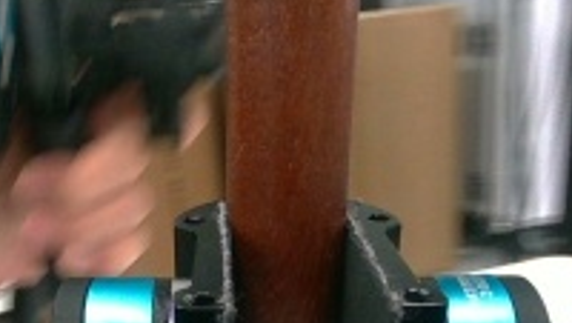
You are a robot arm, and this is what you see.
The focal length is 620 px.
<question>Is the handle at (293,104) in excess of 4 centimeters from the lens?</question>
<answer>Yes</answer>
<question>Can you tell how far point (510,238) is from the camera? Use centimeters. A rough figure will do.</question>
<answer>232 centimeters</answer>
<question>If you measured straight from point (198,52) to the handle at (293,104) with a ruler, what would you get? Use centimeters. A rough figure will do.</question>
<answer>11 centimeters</answer>
